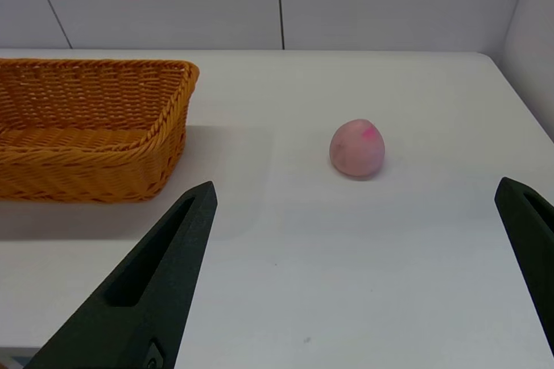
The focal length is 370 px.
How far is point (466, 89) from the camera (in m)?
0.545
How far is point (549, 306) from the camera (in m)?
0.094
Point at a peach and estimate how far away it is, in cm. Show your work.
Pixel: (357, 148)
Endpoints: (357, 119), (357, 179)
Apparent size = 179 - 119 = 60 px
Physical size: about 6.3 cm
Distance from the camera = focal length * physical size / apparent size = 370 * 6.3 / 60 = 38.9 cm
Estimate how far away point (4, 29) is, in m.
0.661
